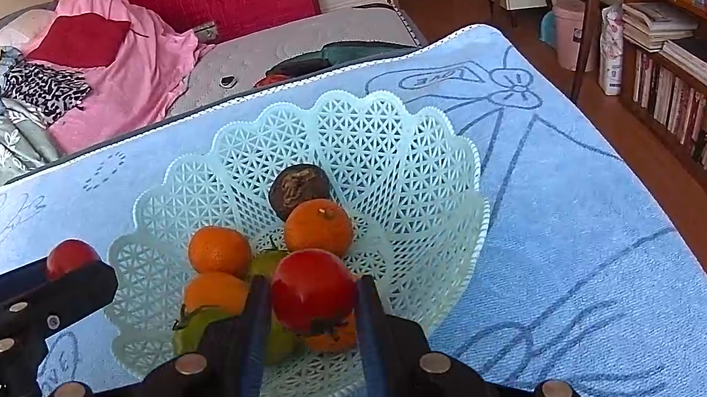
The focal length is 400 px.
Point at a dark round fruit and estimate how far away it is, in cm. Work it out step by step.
Pixel: (304, 182)
Opposite edges: (269, 202), (326, 174)
Apparent size = sqrt((326 - 269)**2 + (202 - 174)**2) = 64 px
Actual size ~ 4.2 cm
Distance = focal length * actual size / apparent size = 400 * 4.2 / 64 = 26.2 cm
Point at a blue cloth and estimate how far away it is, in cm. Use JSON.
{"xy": [588, 291], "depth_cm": 16.8}
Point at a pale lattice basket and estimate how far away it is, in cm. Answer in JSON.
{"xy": [403, 173], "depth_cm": 24.4}
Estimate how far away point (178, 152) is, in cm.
42.2
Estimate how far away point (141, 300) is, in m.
0.215
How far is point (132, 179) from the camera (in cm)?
40.5
